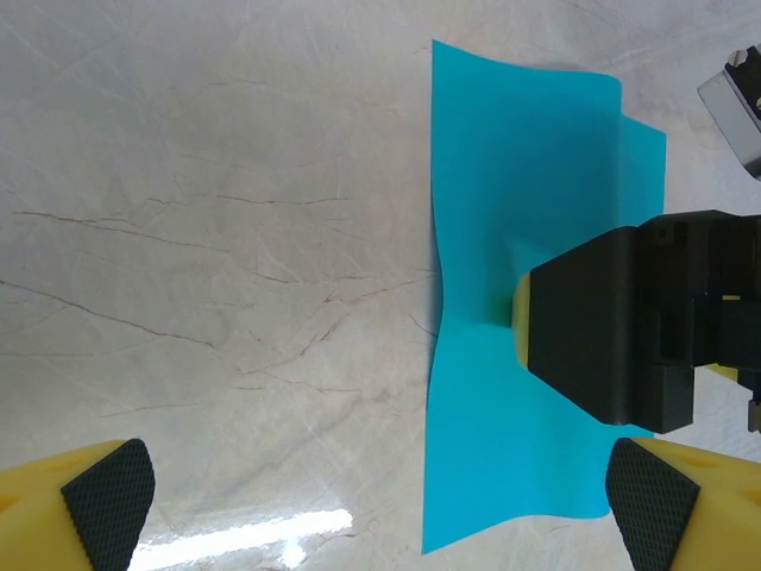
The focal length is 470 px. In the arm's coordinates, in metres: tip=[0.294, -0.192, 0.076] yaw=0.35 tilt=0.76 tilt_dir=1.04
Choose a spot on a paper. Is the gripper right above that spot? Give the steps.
Paper: at (511, 214)
Spot straight below the gripper: (261, 405)
Gap right in the picture ≈ 0.111 m
Gap up in the picture ≈ 0.067 m
Picture right, in the arm's axes = (cos(yaw), sin(yaw)) = (cos(0.35), sin(0.35)) = (0.939, 0.343)
Picture up, in the arm's axes = (-sin(yaw), cos(yaw)) = (-0.343, 0.939)
Move = gap right * picture right + gap up * picture up = 0.111 * (0.939, 0.343) + 0.067 * (-0.343, 0.939) = (0.081, 0.101) m
Target = tip + move = (0.294, -0.192) + (0.081, 0.101) = (0.375, -0.091) m
Distance to move = sqrt(0.081^2 + 0.101^2) = 0.129 m
Lined up (within 0.02 m)? 0.129 >= 0.02, so no
